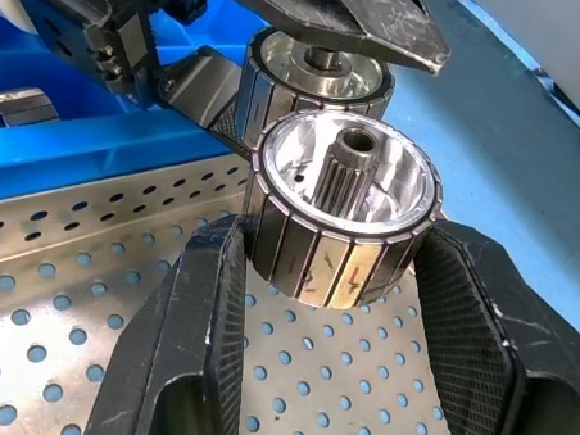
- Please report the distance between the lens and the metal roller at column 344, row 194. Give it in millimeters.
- The depth is 85 millimeters.
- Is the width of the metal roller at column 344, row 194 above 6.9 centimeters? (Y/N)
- N.
